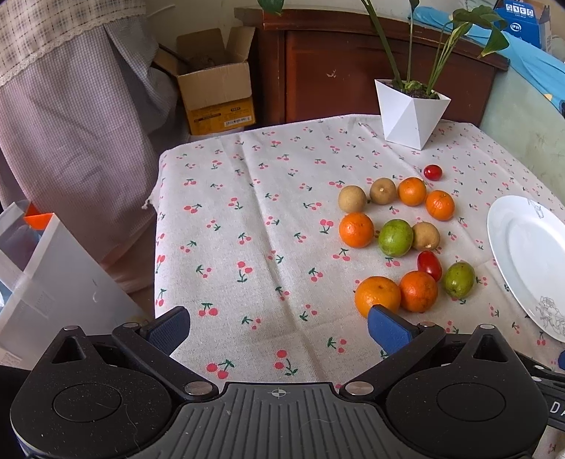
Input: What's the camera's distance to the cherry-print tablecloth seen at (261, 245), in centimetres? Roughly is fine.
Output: Approximately 23 cm.
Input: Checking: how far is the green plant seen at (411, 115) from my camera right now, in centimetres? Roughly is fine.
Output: Approximately 31 cm.
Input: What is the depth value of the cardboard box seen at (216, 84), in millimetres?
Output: Approximately 424 mm.
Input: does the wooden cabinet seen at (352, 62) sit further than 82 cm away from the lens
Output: Nope.
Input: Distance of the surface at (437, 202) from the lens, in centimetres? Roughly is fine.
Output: Approximately 25 cm.
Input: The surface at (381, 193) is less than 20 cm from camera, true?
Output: Nope.
